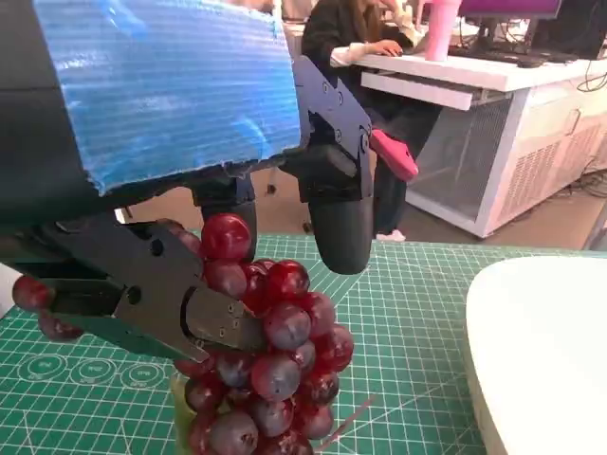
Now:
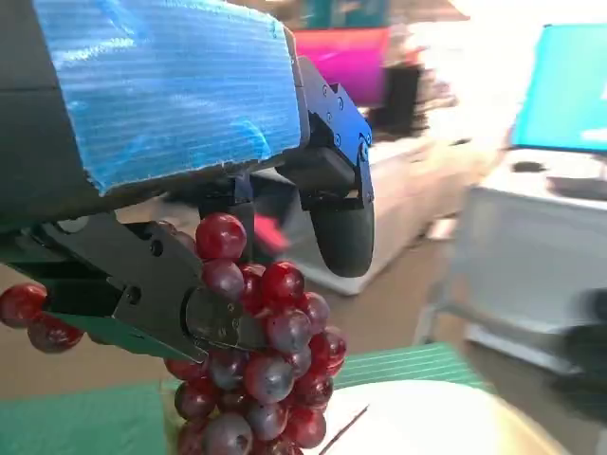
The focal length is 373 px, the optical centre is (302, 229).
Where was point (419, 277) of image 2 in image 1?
[566, 230]
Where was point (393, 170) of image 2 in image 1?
[558, 98]
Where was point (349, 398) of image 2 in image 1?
[562, 270]
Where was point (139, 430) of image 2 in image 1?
[311, 275]
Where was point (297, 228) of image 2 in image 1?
[429, 162]
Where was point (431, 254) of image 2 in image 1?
[585, 207]
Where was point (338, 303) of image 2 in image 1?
[464, 245]
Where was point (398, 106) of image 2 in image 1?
[581, 17]
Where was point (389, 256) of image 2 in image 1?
[531, 203]
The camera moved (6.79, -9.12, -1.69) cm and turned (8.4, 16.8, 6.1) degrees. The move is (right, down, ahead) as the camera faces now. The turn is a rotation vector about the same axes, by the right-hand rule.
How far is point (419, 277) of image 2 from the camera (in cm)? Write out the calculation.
In image 1: (566, 230)
Lens distortion: small
Corrected for the turn = (566, 230) rotated by (-8.4, -16.8, -6.1) degrees = (429, 262)
Parallax in y = 262 - 277 = -15 px
Pixels from centre = 262 - 229 = 33 px
Depth = (focal length × move down - pixels from centre × move ahead) / parallax = (373 × (-9.12) - 33 × (-1.69)) / (-15) = (-3401.76 - (-55.77)) / (-15) = -3345.99 / (-15) = 223.1 cm
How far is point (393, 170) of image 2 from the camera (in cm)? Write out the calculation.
In image 1: (558, 98)
Lens distortion: small
Corrected for the turn = (558, 98) rotated by (-8.4, -16.8, -6.1) degrees = (405, 153)
Parallax in y = 153 - 170 = -17 px
Pixels from centre = 153 - 229 = -76 px
Depth = (focal length × move down - pixels from centre × move ahead) / parallax = (373 × (-9.12) - (-76) × (-1.69)) / (-17) = (-3401.76 - 128.44) / (-17) = -3530.2 / (-17) = 207.7 cm
